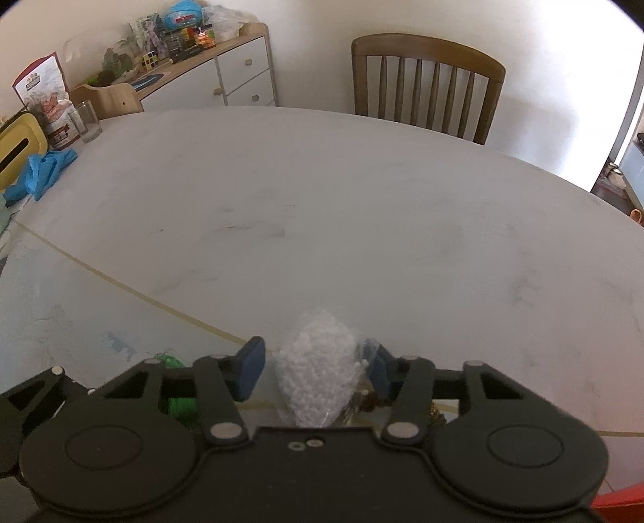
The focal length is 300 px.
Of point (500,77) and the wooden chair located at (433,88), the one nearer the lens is point (500,77).
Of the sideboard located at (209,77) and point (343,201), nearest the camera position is point (343,201).
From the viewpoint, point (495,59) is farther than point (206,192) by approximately 0.277 metres.
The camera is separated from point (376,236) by 0.221 metres.
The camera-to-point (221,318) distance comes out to 0.191 metres.
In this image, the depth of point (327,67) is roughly 0.841 metres.
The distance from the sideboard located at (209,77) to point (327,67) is 0.421 metres.
